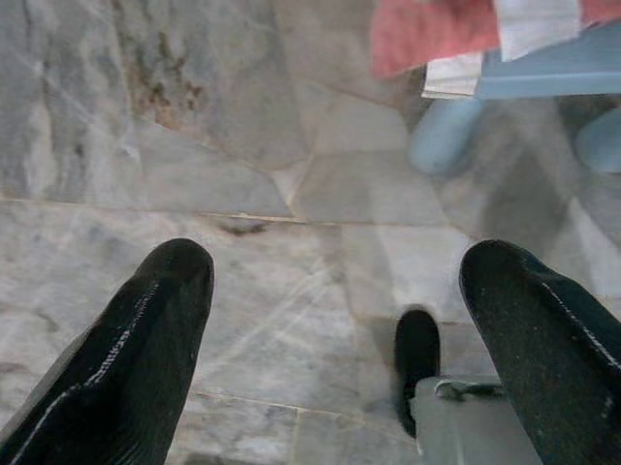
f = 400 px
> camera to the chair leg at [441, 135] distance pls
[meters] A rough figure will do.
0.54 meters
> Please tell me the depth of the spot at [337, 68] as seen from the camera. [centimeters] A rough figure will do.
72 centimeters
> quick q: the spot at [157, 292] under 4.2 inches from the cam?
yep
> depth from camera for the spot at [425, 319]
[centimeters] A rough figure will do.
66 centimeters
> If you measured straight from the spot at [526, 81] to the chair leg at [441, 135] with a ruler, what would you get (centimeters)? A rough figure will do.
17 centimeters
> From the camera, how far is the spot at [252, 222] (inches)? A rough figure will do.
28 inches
